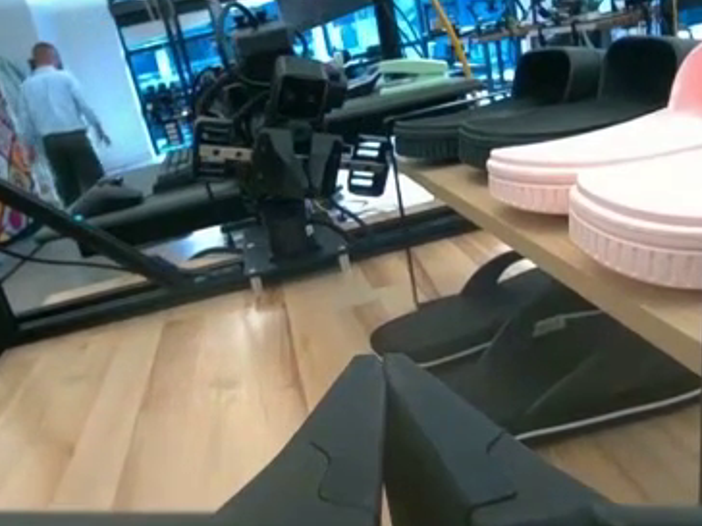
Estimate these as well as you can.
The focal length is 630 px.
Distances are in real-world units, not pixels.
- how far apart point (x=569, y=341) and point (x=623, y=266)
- Approximately 23.7 cm
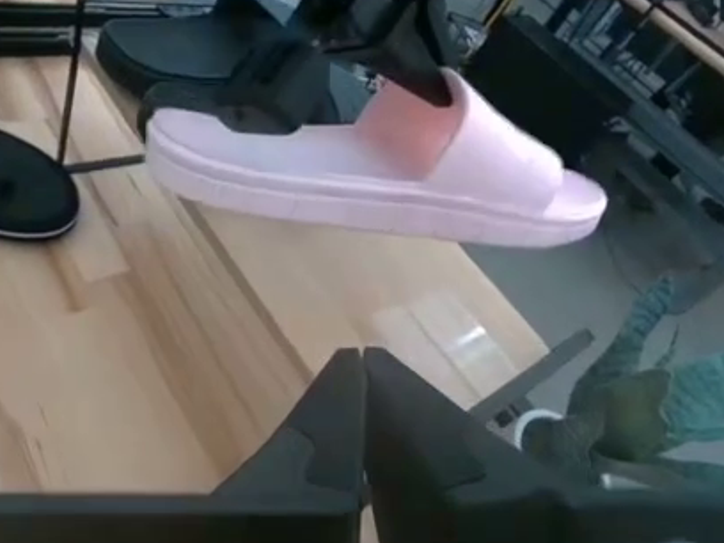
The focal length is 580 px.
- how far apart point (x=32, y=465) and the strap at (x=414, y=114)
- Approximately 33.2 cm
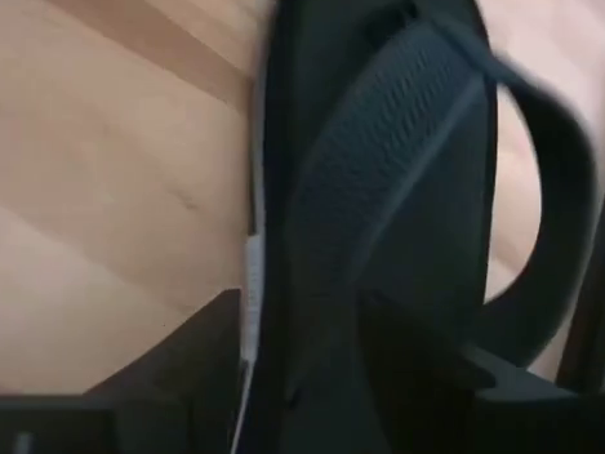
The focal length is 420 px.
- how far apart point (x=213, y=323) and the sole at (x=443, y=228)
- Approximately 9.8 cm
